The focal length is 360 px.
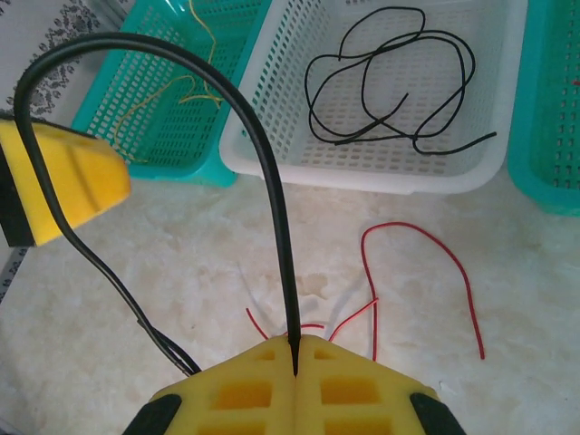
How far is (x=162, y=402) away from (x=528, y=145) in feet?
0.962

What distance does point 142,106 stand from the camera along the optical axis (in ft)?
1.869

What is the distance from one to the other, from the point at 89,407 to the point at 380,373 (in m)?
0.501

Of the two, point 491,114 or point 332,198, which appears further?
point 332,198

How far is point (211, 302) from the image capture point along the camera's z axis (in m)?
0.432

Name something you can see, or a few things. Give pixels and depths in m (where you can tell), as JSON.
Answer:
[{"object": "black cable", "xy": [269, 172]}, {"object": "counter", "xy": [77, 317], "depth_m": 0.504}]

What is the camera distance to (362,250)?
0.385 metres

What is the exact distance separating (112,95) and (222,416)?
0.581 metres

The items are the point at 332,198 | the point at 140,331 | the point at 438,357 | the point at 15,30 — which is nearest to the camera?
the point at 438,357

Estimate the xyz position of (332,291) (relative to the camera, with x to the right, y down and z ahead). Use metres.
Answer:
(0.045, 0.075, 0.383)

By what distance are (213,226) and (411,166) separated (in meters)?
0.258

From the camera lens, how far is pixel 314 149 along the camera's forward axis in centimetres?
45.0

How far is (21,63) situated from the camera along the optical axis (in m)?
0.624

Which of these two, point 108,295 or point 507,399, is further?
point 108,295

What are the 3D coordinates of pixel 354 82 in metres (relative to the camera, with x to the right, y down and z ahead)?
(0.084, -0.181, 0.464)

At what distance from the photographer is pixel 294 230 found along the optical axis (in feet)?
1.398

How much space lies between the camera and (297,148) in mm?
457

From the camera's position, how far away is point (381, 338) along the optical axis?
1.139 ft
